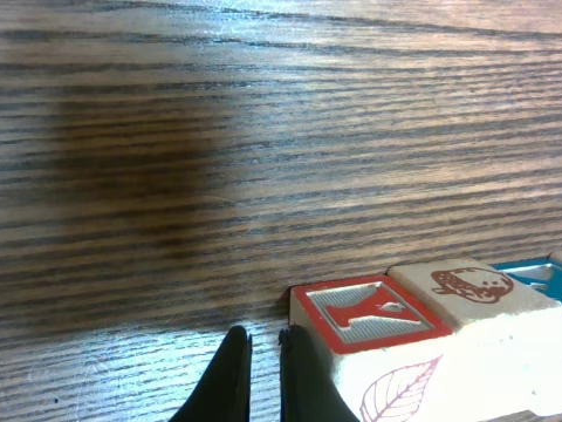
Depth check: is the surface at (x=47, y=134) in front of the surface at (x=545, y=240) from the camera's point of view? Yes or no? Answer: Yes
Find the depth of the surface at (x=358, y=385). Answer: 8.1 centimeters
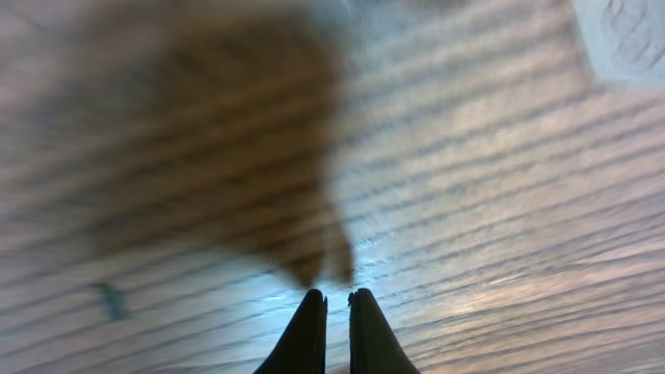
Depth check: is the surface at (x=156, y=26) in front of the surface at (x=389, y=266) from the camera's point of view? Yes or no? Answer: Yes
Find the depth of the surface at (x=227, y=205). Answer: 8.7 centimeters
